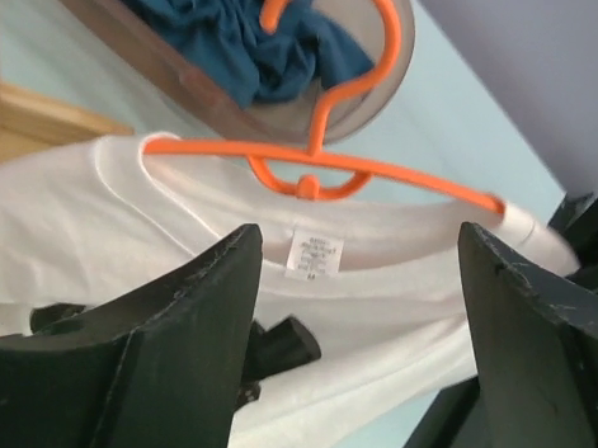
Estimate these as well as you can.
Give the horizontal offset in the image from the fingertips to the t-shirt @ <373, 287>. I need it in inches. Tell me briefly.
Roughly 0.3 inches right.
what's the forward distance to the t-shirt @ <373, 287> from the fingertips along the approach axis
I need it in inches. Tell me briefly.
1.7 inches from the fingertips.
